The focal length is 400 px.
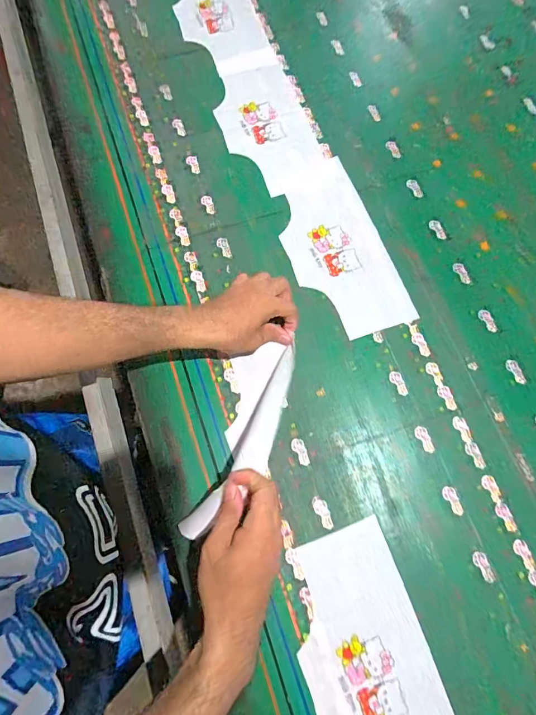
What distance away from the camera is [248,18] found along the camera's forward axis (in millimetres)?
729

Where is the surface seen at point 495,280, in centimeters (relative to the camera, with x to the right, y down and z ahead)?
(32.3, -11.0, 57.1)

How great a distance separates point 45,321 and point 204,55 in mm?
603

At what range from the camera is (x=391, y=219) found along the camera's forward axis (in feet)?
2.017

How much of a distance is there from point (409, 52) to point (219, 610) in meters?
0.895

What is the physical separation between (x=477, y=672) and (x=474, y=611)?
59mm

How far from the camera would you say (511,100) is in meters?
0.691

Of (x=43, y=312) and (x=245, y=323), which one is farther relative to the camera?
(x=245, y=323)

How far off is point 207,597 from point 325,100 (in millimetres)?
733

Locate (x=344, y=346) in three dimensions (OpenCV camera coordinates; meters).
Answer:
(0.103, -0.015, 0.543)

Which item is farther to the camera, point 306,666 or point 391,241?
point 391,241

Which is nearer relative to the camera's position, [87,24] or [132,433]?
[132,433]

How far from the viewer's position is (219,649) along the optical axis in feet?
1.078

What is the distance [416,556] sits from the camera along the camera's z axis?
1.551ft

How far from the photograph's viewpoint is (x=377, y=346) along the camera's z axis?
54.3cm

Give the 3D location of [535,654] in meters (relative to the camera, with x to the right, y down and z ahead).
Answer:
(0.294, 0.327, 0.443)

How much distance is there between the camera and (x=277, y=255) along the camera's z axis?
580 millimetres

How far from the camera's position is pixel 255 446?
0.496m

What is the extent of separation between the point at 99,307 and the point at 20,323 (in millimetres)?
75

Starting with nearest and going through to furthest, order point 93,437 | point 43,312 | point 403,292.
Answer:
1. point 43,312
2. point 93,437
3. point 403,292

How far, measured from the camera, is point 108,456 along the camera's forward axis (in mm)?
506

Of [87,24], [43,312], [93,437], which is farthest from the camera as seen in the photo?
[87,24]

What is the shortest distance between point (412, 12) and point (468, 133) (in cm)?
28.8
